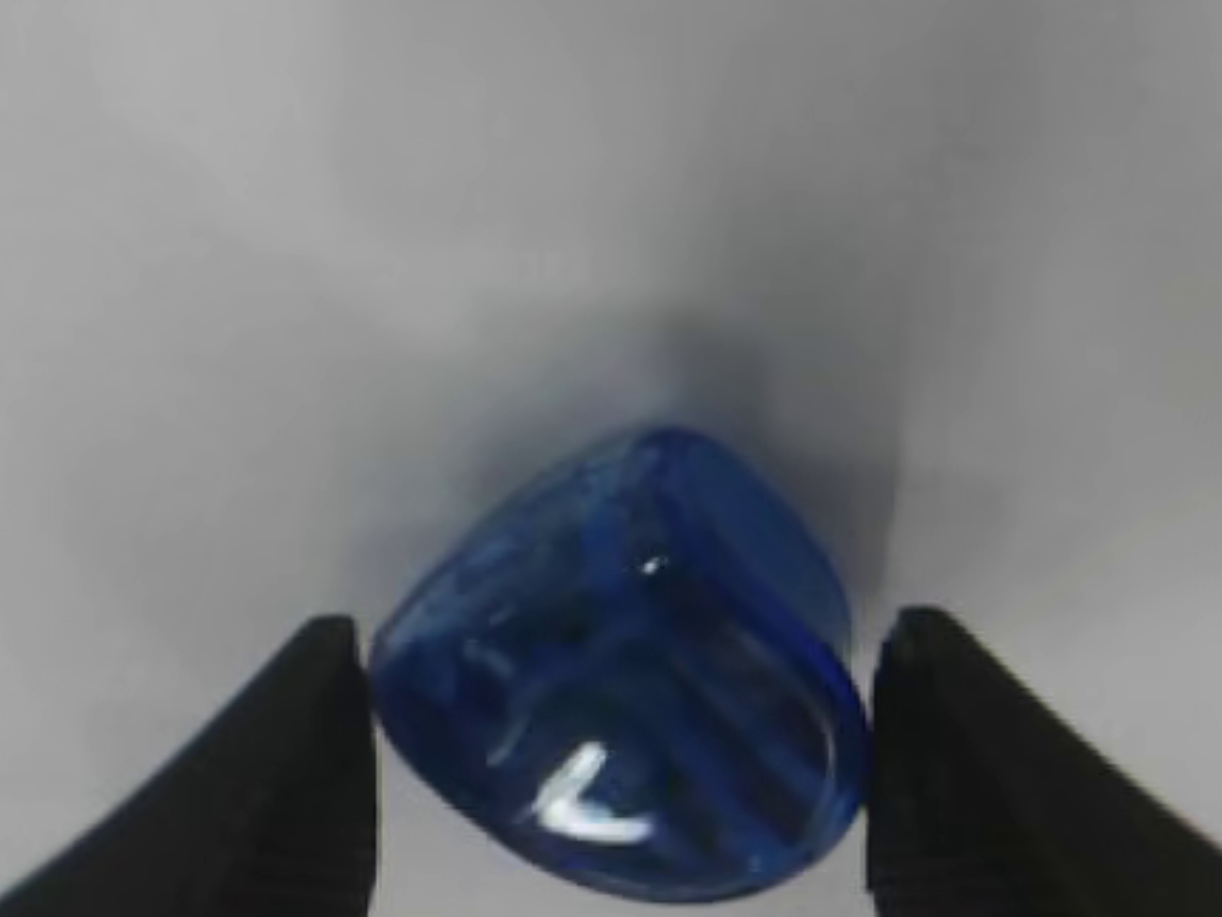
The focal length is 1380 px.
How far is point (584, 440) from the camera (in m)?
0.12
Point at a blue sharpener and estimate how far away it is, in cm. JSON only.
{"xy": [623, 703], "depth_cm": 11.6}
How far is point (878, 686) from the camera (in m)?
0.12
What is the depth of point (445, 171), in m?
0.11
